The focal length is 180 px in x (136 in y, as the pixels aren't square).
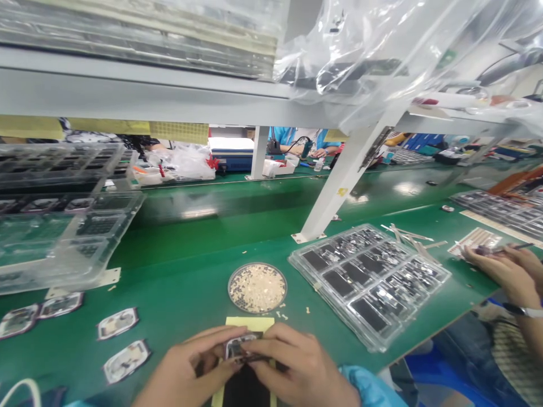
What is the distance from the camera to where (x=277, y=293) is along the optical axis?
34.9 cm

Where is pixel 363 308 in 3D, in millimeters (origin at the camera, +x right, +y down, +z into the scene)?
(165, 250, 324)

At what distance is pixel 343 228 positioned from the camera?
562 millimetres

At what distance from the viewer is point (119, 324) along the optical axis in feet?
0.92

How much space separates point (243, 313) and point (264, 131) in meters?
0.68

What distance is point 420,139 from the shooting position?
479.7 centimetres

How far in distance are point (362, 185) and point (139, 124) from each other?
4.504ft

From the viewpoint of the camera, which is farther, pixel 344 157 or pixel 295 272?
pixel 295 272

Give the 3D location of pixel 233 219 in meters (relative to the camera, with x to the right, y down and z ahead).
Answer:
(-0.135, 0.075, 0.611)

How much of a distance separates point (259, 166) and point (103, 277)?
2.048 feet

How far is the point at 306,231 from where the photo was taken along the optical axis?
18.89 inches

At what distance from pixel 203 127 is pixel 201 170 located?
0.722ft

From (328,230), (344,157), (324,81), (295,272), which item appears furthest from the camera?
(328,230)

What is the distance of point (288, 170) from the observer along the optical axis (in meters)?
0.87

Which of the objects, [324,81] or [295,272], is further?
[295,272]

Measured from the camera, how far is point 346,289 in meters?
0.36

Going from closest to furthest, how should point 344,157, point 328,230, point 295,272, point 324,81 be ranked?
point 324,81 < point 344,157 < point 295,272 < point 328,230

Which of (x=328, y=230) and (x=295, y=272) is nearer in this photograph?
(x=295, y=272)

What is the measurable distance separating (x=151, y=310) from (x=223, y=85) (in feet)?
1.50

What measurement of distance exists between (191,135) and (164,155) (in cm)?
25.7

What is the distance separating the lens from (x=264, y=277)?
37.6 cm

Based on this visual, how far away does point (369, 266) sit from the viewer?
42.0 centimetres

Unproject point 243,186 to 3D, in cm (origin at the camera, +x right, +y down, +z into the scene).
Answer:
(-13.2, -10.9, 82.4)
